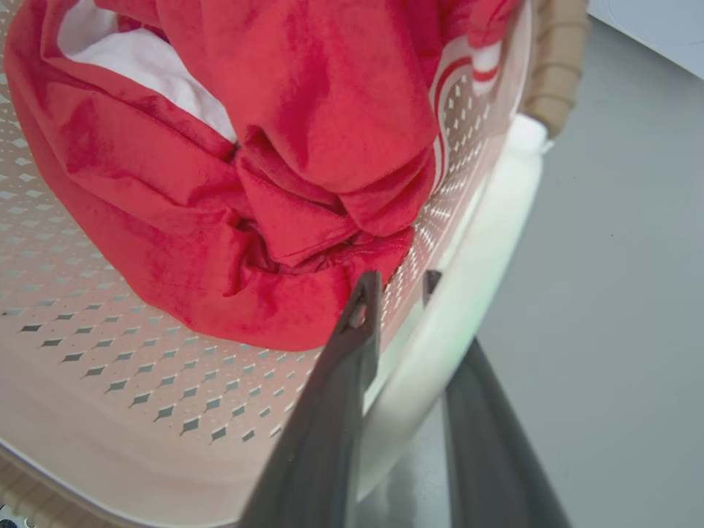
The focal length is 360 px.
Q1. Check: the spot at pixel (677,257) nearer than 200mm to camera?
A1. no

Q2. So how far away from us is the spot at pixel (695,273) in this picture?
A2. 14.7in

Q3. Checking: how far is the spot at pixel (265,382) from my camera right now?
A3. 8.3in

